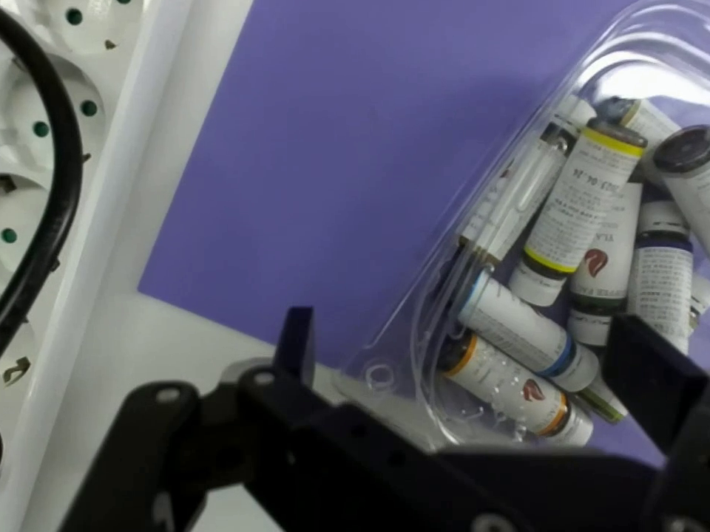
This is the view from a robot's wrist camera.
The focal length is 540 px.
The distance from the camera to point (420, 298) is 9.7 inches.
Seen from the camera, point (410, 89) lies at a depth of 9.2 inches.
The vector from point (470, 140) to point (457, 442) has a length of 5.6 inches.
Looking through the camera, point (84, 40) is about 7.7 inches away.
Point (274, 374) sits 4.6 inches from the camera.
